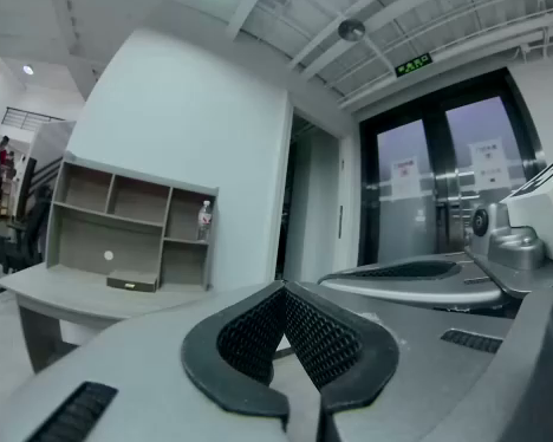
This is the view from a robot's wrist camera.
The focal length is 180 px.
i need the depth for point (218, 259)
43.9in
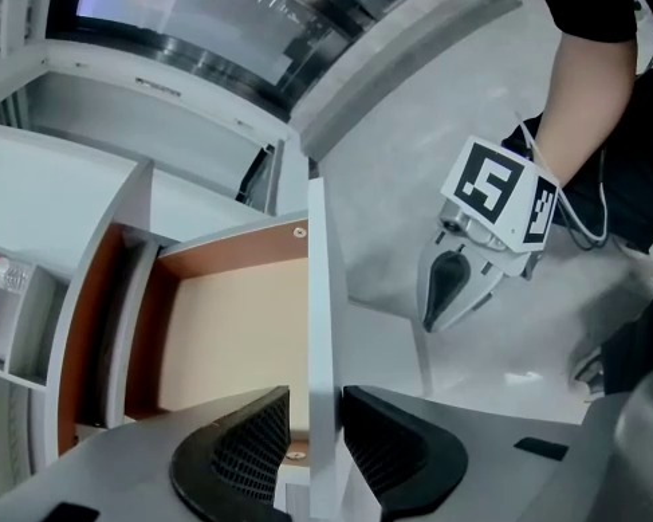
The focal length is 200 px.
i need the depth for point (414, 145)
32.7in
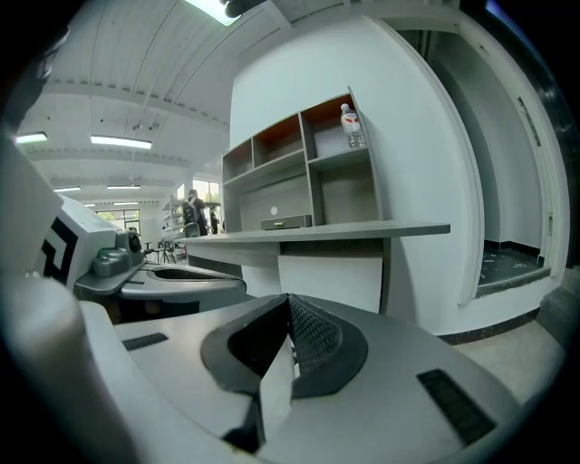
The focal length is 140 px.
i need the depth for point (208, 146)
105.6in
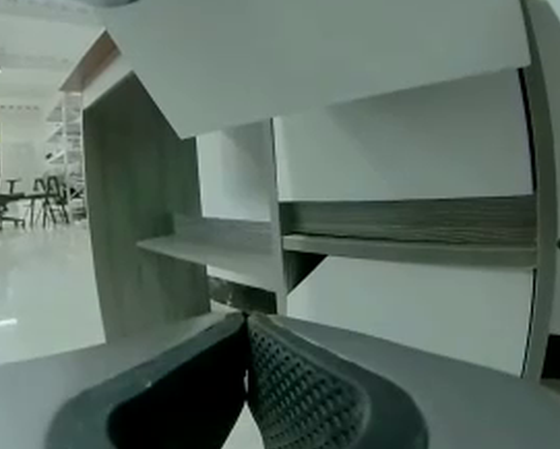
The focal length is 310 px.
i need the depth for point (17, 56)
140.0in
